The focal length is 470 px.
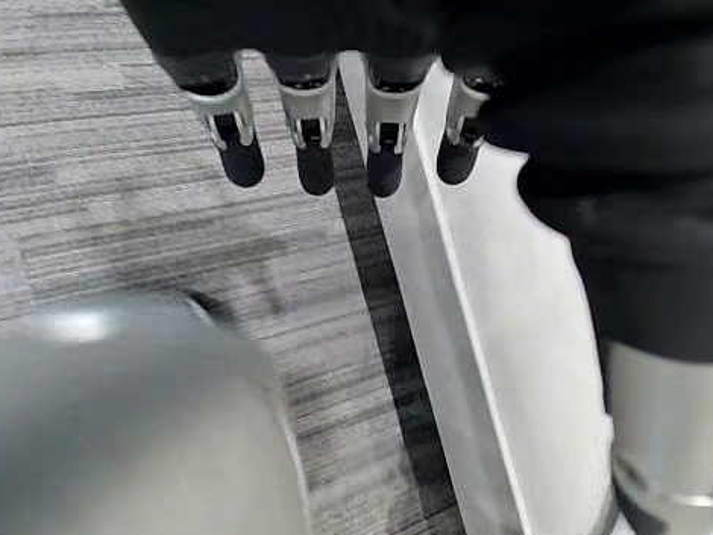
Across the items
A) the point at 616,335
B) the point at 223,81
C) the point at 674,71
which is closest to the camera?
the point at 674,71

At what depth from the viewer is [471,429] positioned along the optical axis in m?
0.403

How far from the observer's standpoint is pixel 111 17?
24.41 inches

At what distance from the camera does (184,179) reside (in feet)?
2.029

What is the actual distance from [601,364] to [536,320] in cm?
26.0

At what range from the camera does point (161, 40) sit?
8.6cm

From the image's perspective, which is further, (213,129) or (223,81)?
(213,129)

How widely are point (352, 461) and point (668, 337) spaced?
62.8 centimetres

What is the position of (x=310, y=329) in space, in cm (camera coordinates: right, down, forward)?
(-6.2, 8.5, 64.0)

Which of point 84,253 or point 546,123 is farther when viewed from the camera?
point 84,253

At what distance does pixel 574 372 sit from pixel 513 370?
4.2 centimetres

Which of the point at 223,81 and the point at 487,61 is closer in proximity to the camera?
the point at 487,61

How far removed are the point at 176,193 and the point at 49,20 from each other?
0.798 feet

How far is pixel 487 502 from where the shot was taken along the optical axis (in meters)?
0.400

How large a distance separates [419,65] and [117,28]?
64.5 centimetres

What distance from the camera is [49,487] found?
187 millimetres

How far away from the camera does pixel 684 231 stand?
0.053m

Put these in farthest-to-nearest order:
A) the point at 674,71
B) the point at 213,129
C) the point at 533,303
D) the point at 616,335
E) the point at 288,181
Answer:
the point at 288,181 > the point at 533,303 > the point at 213,129 > the point at 616,335 > the point at 674,71

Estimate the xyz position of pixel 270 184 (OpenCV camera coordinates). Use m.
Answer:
(-0.115, -0.112, 0.652)

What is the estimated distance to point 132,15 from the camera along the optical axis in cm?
8.1

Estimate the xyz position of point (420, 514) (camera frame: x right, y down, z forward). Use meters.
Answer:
(0.092, 0.352, 0.654)

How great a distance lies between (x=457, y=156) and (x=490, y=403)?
0.259m

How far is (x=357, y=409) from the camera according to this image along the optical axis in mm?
645
